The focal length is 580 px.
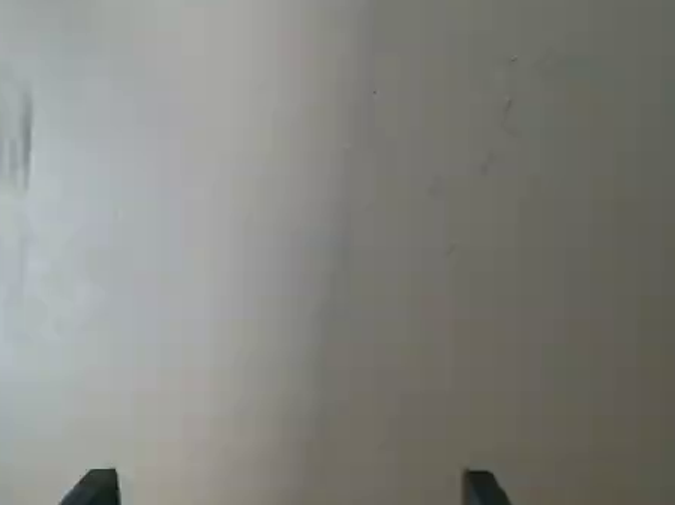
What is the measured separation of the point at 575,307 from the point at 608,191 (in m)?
0.111

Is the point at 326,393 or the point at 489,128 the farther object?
the point at 326,393

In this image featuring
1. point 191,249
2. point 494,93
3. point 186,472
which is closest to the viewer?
point 494,93

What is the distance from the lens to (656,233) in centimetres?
53.1

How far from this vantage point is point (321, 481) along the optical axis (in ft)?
1.935

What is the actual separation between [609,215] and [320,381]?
1.024 feet

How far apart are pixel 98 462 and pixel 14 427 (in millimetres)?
96

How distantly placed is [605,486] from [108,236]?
0.550m

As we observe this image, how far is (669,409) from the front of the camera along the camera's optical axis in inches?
21.97

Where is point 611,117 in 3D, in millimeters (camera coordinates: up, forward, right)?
(118, 517, 240)

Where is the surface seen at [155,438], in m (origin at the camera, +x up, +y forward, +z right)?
(-0.193, 0.590, -0.189)

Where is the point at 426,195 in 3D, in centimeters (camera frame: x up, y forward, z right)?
(5.2, 53.6, 8.1)

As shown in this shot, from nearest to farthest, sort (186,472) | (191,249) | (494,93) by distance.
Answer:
(494,93) < (191,249) < (186,472)

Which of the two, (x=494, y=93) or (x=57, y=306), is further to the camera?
(x=57, y=306)

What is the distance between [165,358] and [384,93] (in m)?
0.332

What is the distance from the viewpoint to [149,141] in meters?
0.539

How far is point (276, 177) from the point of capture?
540 mm

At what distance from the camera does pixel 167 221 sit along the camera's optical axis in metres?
0.551

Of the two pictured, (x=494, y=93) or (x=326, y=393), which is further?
(x=326, y=393)

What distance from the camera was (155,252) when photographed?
1.827ft

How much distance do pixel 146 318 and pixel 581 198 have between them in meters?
0.427

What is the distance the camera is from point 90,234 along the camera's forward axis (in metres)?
0.557

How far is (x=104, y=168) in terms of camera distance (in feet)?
1.789
